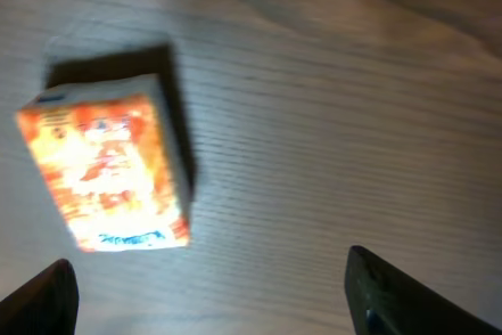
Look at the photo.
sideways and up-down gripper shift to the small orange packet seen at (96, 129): 37 millimeters to the left, then 23 millimeters up
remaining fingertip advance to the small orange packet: 51 millimeters
